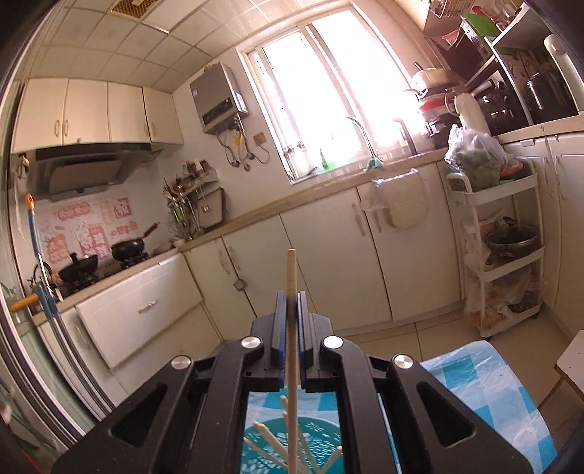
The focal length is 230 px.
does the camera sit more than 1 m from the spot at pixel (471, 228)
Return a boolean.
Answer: false
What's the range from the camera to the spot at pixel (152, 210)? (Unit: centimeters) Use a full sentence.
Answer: From the viewpoint of this photo, the spot at pixel (152, 210) is 170.4 cm away.
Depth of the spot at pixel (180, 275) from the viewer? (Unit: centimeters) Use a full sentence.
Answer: The z-distance from the camera to the spot at pixel (180, 275) is 121.8 cm.
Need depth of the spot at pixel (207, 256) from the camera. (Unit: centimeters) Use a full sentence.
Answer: From the viewpoint of this photo, the spot at pixel (207, 256) is 123.0 cm away.
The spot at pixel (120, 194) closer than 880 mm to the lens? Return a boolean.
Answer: false
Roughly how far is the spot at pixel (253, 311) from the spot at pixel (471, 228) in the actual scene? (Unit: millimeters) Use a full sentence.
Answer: The distance of the spot at pixel (253, 311) from the spot at pixel (471, 228) is about 1154 mm.
